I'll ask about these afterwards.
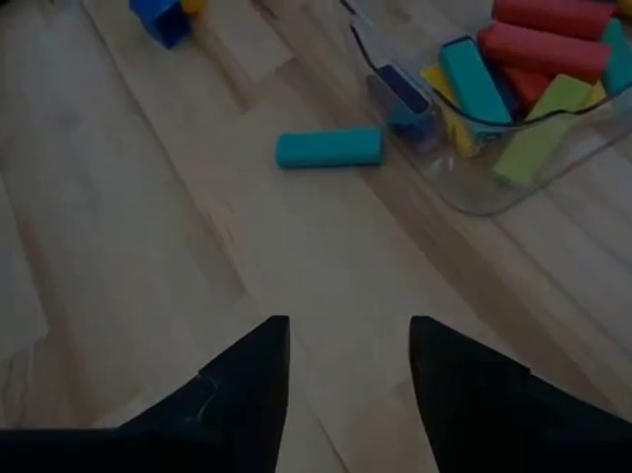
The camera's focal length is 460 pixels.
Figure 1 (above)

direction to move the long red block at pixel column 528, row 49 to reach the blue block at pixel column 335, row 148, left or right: left
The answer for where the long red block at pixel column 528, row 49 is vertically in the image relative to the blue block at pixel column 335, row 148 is up.
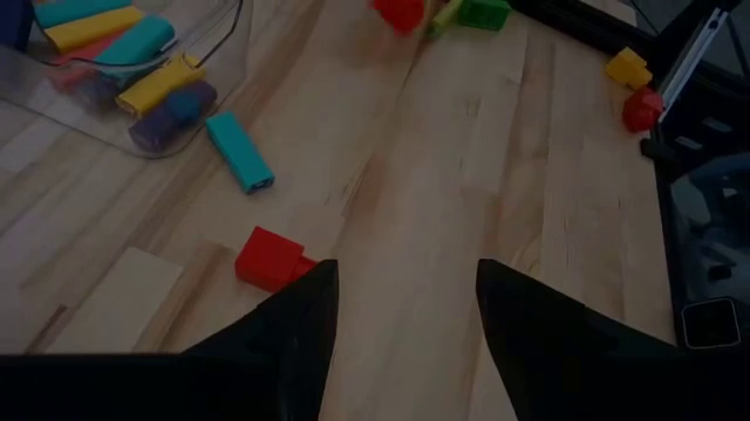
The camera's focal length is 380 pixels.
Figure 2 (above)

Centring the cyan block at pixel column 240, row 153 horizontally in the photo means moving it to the right.
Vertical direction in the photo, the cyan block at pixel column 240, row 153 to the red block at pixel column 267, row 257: down.
